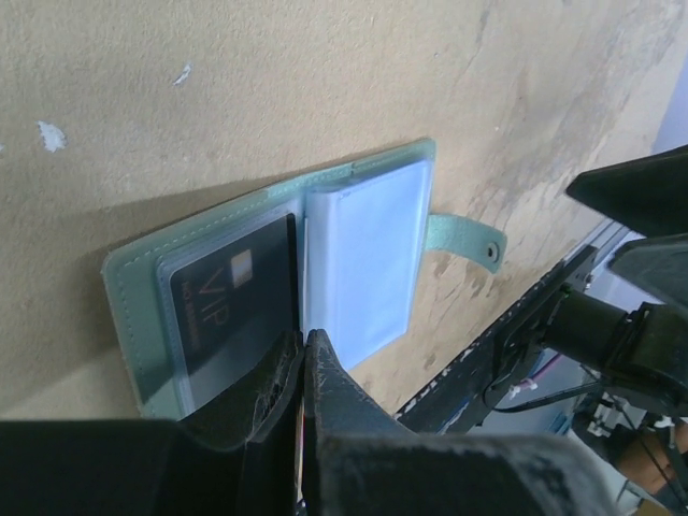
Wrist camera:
greater camera distance (point x=1, y=33, the dark card at x=233, y=307):
dark card at x=233, y=307
point x=548, y=210 distance from the dark card at x=233, y=307 (millimeters):
313
more distant: point x=42, y=273 or the card holder at x=317, y=269:
card holder at x=317, y=269
range to point x=424, y=48 (millimeters):
189
point x=297, y=75 camera depth (millimeters):
149
point x=1, y=33 ↔ point x=200, y=347 distance (millimeters):
92
which farther point x=339, y=213 or point x=548, y=210:
point x=548, y=210
